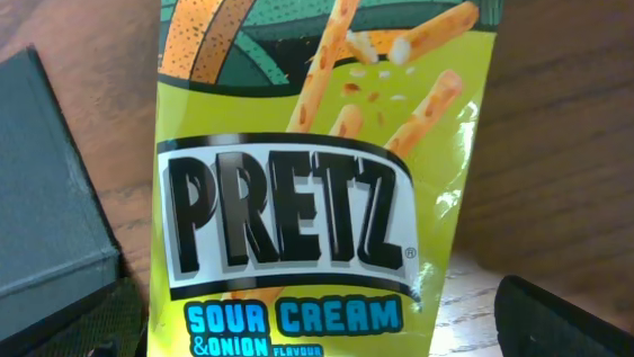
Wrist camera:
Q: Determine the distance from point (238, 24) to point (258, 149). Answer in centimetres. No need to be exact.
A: about 3 cm
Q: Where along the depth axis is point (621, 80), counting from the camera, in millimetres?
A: about 96 mm
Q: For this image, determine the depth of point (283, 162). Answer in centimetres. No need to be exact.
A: about 8 cm
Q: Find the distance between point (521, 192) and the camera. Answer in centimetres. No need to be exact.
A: about 10 cm
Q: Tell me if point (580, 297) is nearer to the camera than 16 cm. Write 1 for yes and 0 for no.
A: 1
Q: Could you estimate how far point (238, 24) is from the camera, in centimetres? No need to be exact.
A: about 8 cm
